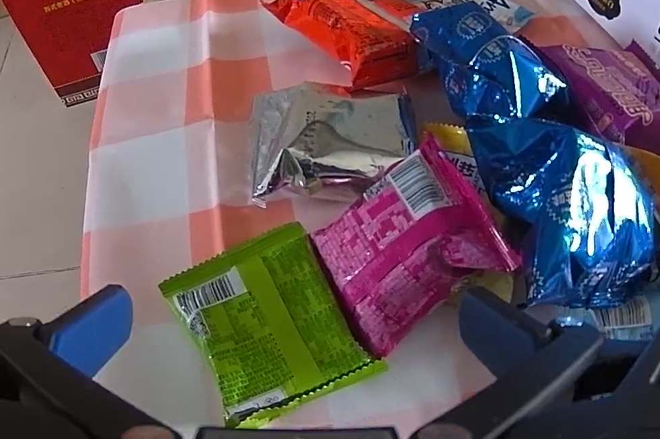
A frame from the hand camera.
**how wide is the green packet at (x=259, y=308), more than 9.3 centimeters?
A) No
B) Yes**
A

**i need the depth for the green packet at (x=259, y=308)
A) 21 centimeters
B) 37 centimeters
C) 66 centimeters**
A

